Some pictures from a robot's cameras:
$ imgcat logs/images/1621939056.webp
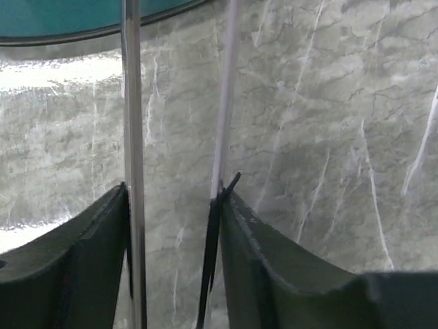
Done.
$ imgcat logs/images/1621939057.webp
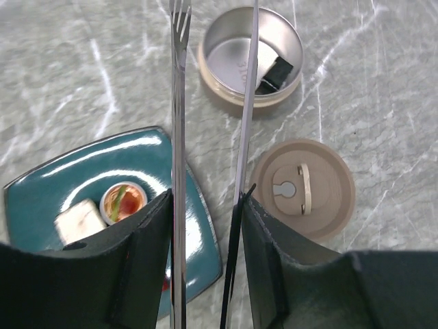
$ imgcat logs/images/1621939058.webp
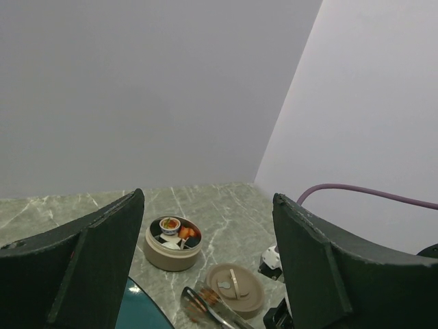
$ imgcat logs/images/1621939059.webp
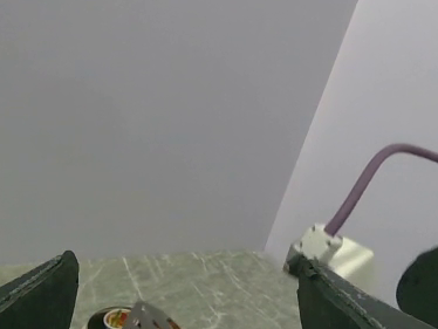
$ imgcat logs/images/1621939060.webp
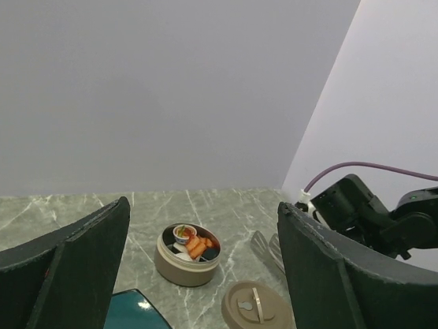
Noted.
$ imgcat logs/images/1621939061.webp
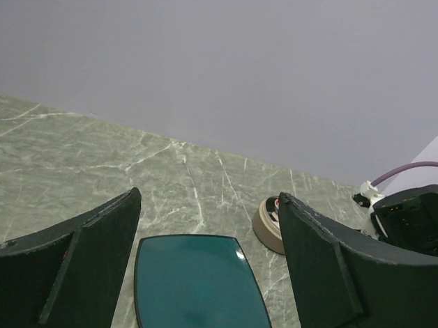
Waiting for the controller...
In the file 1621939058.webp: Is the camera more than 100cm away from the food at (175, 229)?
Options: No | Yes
No
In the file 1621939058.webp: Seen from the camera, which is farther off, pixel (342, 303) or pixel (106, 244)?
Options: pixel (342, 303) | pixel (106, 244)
pixel (106, 244)
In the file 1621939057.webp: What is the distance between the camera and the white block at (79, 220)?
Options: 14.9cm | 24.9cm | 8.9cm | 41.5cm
24.9cm
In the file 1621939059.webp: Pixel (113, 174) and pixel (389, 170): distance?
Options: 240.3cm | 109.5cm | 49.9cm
49.9cm
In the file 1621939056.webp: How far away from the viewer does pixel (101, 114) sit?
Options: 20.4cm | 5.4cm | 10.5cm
20.4cm
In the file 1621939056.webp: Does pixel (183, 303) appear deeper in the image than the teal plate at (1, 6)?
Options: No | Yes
Yes
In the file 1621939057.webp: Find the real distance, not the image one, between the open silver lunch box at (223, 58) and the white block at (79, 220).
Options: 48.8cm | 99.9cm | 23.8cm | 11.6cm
23.8cm
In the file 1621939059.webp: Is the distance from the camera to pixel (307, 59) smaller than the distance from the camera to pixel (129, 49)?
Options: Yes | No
No
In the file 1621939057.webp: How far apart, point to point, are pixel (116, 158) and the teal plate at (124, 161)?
0.9cm
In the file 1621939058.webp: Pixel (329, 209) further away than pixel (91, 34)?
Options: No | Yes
Yes
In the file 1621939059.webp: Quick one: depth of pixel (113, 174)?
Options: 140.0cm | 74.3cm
74.3cm
